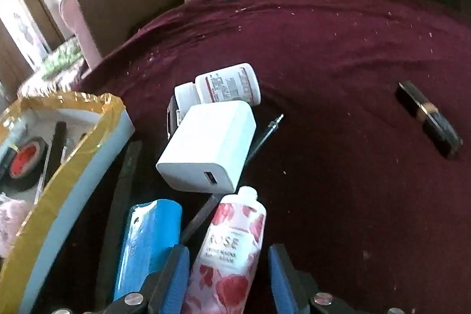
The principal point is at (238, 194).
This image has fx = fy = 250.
Input: The camera defines the axes x right, y down, z forward. What's the position of the white charger relative to it in mm?
Output: (-12, -17, 131)
Input: Taking the camera as the origin, where is the rose hand-cream tube? Express it as x, y, z in mm along x right, y down, z forward.
Output: (-1, 35, 113)
